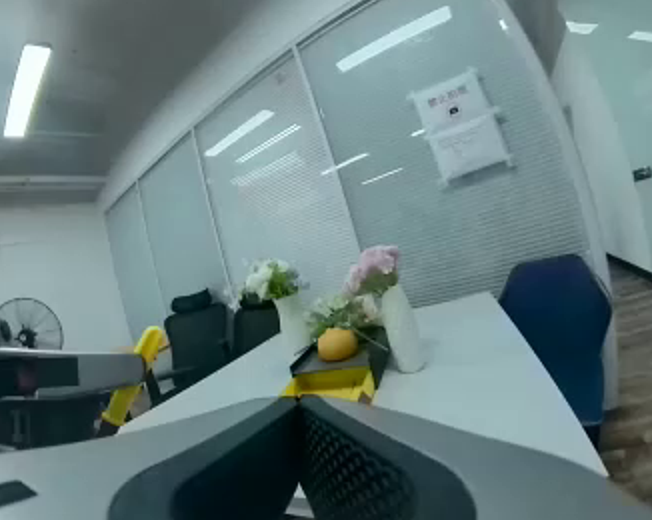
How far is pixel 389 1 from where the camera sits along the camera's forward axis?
1.358 m

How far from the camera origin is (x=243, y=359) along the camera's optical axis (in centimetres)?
115.8

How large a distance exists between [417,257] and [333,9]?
62.54 inches

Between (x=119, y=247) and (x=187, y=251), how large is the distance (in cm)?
164.6

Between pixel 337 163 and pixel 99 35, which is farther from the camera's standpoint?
pixel 99 35

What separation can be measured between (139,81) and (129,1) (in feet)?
3.441

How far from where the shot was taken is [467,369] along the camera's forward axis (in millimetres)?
604

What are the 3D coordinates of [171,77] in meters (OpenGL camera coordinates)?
(-1.484, 1.787, -2.423)

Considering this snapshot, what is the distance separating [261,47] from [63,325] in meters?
3.813

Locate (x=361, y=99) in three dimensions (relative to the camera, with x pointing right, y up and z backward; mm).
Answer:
(203, 884, -1539)

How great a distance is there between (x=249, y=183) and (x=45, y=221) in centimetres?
331.7

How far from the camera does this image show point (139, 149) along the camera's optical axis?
283.7 cm

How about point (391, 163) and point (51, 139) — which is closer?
point (391, 163)

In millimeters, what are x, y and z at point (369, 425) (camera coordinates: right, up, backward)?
(13, -49, -85)

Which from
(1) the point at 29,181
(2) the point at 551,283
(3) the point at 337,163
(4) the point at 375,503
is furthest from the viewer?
(1) the point at 29,181

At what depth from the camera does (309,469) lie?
97 mm

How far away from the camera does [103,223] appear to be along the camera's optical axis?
3.602 metres

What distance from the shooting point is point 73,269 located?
3172 millimetres

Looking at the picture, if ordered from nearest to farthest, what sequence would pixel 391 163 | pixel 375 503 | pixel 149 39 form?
pixel 375 503, pixel 391 163, pixel 149 39

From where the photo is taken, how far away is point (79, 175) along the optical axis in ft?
10.588

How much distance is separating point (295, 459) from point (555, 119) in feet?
5.221

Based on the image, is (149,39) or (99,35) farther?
(149,39)

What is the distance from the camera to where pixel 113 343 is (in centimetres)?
329.6
